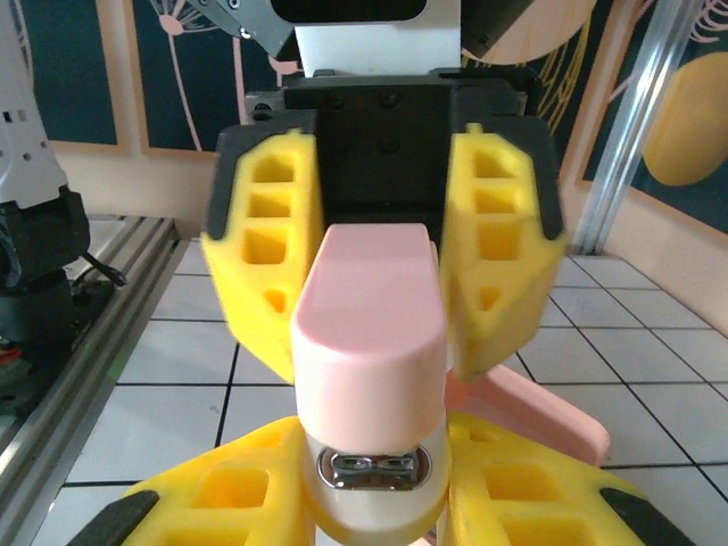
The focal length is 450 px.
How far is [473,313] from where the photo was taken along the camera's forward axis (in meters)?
0.096

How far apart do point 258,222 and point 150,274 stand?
1.706ft

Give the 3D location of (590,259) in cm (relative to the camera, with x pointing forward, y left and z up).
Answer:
(74.0, -37.6, 3.0)

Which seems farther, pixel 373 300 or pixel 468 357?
pixel 468 357

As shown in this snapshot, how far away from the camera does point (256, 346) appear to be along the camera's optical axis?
0.110m

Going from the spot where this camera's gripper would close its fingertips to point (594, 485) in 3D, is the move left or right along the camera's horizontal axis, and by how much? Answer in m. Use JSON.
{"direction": "right", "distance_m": 0.030}

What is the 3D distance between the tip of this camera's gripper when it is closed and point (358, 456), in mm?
31

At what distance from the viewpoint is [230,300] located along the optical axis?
0.357ft

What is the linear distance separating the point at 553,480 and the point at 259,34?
7.94 inches

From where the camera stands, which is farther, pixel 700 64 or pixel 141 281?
pixel 700 64

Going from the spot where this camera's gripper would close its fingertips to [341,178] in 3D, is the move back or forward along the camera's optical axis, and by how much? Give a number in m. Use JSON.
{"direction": "forward", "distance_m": 0.061}

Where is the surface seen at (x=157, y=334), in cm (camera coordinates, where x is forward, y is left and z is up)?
(46.1, 21.3, -5.9)

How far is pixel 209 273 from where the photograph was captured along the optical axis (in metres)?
0.580

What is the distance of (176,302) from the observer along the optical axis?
20.31 inches

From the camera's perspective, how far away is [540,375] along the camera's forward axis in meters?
0.465

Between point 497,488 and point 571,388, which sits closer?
point 497,488

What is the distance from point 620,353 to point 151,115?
0.693m

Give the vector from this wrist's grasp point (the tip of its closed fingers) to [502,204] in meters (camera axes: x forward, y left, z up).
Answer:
(0.021, -0.033, 0.053)

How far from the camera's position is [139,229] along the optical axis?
67.2cm

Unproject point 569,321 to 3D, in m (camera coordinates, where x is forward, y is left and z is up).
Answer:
(0.565, -0.260, -0.055)

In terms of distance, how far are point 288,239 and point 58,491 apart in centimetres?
31.6

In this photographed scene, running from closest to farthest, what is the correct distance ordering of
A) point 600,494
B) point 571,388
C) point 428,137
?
point 600,494
point 428,137
point 571,388

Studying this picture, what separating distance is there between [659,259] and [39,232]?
781mm

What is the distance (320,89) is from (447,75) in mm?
43

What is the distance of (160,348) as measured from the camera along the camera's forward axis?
442mm

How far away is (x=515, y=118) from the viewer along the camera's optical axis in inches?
4.85

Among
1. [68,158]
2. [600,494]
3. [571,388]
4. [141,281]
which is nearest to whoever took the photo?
[600,494]
